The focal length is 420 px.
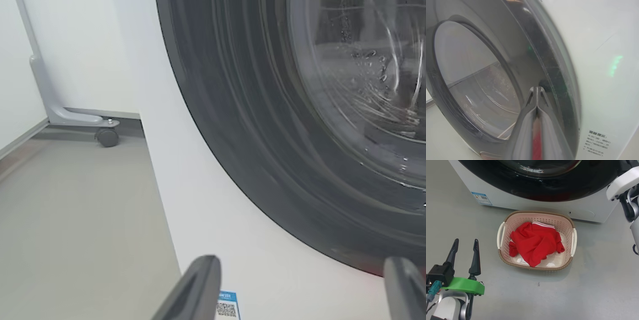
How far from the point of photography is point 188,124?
40.1cm

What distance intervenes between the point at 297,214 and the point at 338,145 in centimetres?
7.4

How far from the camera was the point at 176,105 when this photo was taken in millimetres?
396

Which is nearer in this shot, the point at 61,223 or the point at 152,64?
the point at 152,64

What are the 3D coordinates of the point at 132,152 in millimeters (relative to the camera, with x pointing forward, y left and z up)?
(1134, 197, 14)

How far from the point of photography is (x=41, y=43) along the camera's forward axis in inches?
42.06

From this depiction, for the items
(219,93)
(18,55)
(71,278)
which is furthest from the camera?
(18,55)

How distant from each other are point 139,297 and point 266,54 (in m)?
0.493

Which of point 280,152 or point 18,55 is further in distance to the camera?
point 18,55

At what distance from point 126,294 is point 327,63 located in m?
0.514

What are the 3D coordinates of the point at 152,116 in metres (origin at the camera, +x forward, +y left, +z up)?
(0.413, 0.053, 0.038)

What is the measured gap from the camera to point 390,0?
32.8 cm

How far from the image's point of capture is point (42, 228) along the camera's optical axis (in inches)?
34.98

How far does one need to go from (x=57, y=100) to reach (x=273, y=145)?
0.910 metres

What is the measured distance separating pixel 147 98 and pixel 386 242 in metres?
0.253

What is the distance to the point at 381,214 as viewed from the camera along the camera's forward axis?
341 mm

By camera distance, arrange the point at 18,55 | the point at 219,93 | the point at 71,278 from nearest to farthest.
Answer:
the point at 219,93, the point at 71,278, the point at 18,55

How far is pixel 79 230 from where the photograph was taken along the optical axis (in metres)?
0.869

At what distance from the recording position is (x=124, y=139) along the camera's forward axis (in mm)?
1208

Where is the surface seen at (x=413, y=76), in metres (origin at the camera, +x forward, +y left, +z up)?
(0.350, -0.178, 0.076)

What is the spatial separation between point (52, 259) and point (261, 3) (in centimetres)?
64.4

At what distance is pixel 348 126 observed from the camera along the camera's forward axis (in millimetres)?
377

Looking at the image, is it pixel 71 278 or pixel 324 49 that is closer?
pixel 324 49
